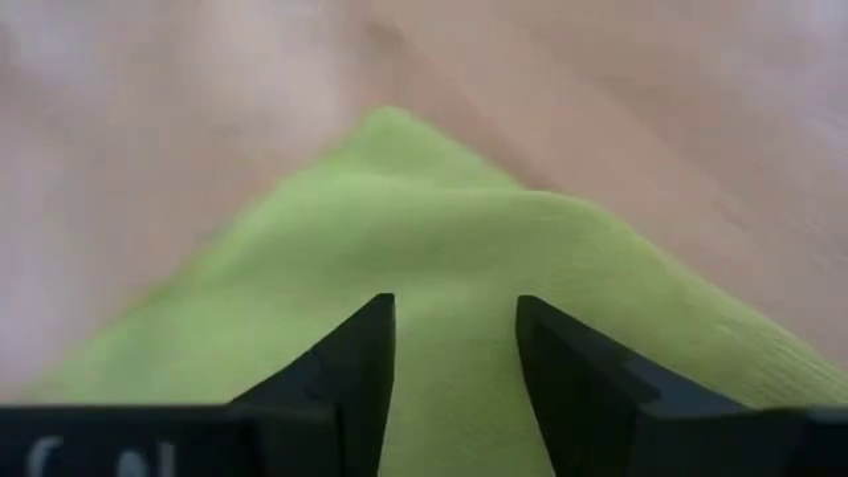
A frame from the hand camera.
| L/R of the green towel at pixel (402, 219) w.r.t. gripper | Left. |
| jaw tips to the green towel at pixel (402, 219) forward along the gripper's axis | 40 mm. |
